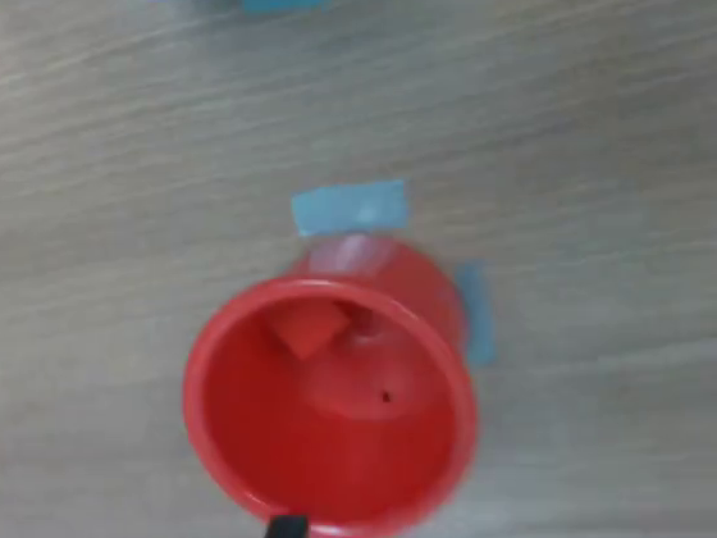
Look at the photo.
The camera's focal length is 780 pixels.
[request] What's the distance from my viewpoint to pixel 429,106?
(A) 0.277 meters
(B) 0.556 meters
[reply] (A) 0.277 meters
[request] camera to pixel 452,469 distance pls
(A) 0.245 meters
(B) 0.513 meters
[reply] (A) 0.245 meters
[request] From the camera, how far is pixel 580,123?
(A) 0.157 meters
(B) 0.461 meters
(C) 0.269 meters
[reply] (C) 0.269 meters
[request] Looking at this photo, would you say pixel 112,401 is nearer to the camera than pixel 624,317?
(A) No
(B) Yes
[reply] (A) No
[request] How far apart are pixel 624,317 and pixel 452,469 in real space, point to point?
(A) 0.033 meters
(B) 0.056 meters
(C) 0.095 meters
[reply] (C) 0.095 meters
